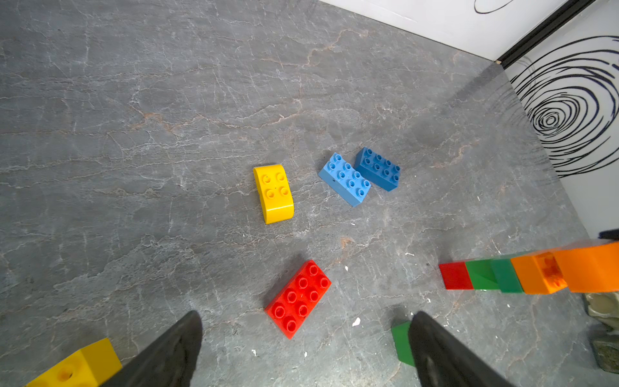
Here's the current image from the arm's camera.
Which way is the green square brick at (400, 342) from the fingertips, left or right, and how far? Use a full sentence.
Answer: Compared with the fingertips, the green square brick at (400, 342) sits off to the side by 10.3 cm right.
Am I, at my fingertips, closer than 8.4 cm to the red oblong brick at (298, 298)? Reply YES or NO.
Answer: NO
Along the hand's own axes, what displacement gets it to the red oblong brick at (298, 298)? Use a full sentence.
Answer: Measured from the fingertips in the gripper frame, the red oblong brick at (298, 298) lies 0.8 cm left, 8.8 cm down and 8.2 cm forward.
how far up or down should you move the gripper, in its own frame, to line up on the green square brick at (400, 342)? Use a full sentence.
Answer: The up/down move of the end effector in its own frame that lines it up with the green square brick at (400, 342) is 15.5 cm down.
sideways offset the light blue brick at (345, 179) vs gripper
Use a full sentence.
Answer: The left-right offset of the light blue brick at (345, 179) with respect to the end effector is 4.9 cm right.
